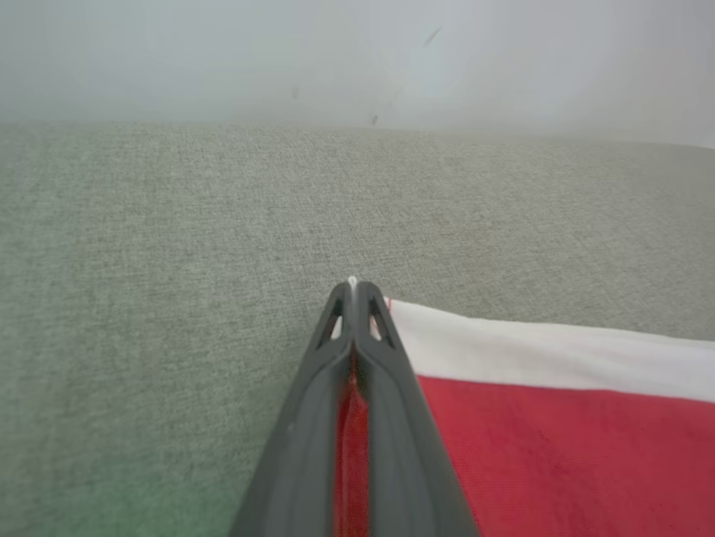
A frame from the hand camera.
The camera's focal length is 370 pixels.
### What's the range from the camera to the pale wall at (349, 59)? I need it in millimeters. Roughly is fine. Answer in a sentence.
Looking through the camera, the pale wall at (349, 59) is about 268 millimetres away.

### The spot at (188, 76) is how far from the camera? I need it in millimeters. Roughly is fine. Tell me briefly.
The scene depth at the spot at (188, 76) is 239 millimetres.

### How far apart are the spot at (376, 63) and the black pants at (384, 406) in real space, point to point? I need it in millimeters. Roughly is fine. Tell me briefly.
I can't see the black pants here.

